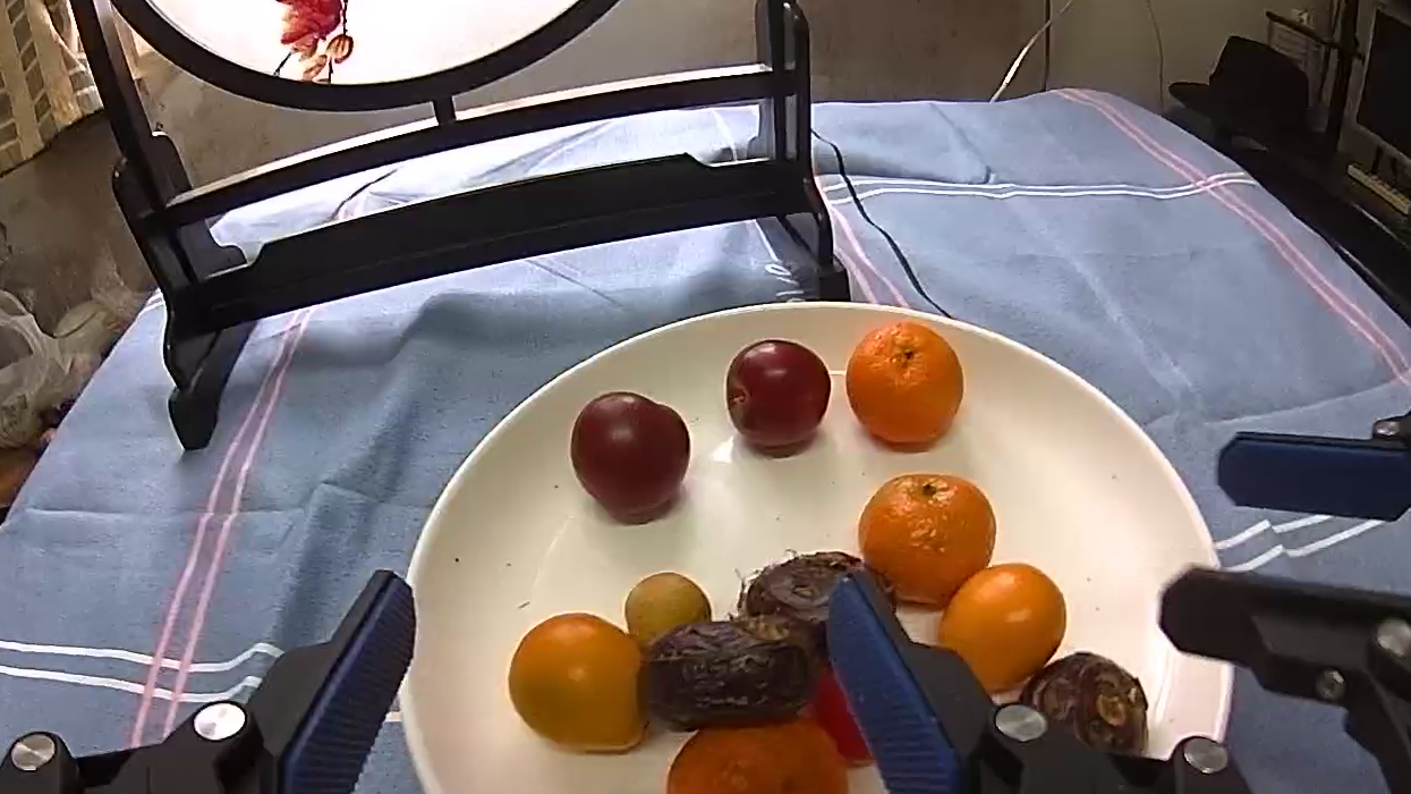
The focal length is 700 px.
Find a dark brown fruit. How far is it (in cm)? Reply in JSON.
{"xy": [1091, 697], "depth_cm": 13.9}
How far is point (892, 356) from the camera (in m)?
0.236
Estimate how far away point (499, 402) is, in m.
0.314
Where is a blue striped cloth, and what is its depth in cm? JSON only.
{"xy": [141, 583], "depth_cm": 24.5}
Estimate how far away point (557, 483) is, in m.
0.251
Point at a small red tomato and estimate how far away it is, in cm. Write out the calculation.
Location: (776, 383)
Edges: (778, 340), (778, 452)
Span in the image = 452 - 340 = 112 px
Actual span ~ 4.0 cm
Depth = focal length * actual span / span in the image = 700 * 4.0 / 112 = 25.0 cm
